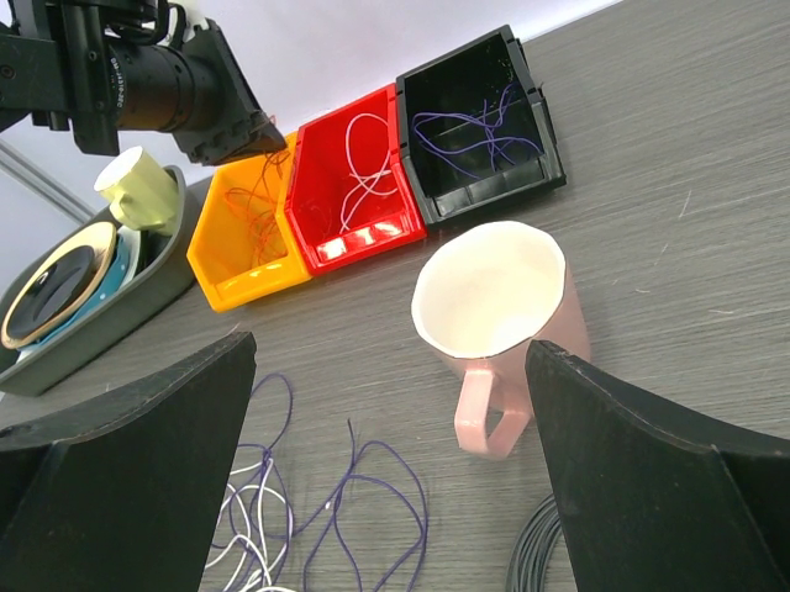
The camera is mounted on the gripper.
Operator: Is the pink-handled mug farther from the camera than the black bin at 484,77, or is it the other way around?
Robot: the black bin
